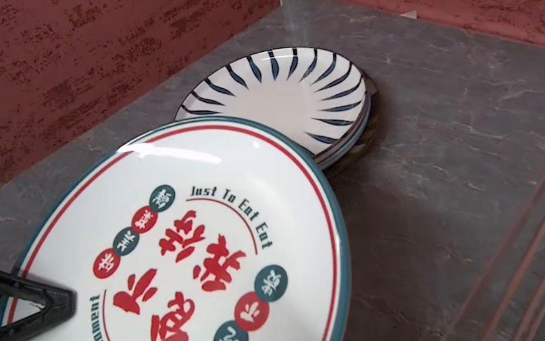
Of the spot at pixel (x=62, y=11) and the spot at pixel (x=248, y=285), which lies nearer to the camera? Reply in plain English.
It's the spot at pixel (x=248, y=285).
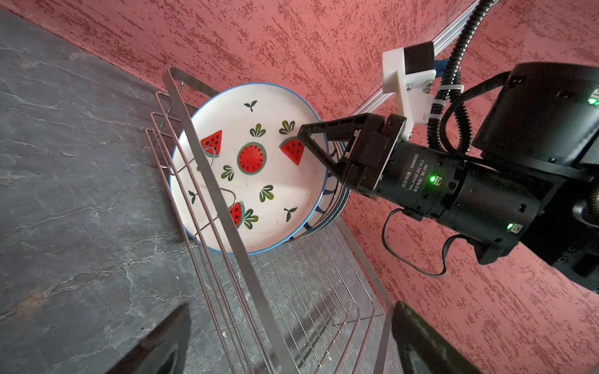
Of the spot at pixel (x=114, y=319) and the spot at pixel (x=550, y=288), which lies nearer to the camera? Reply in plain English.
It's the spot at pixel (x=114, y=319).
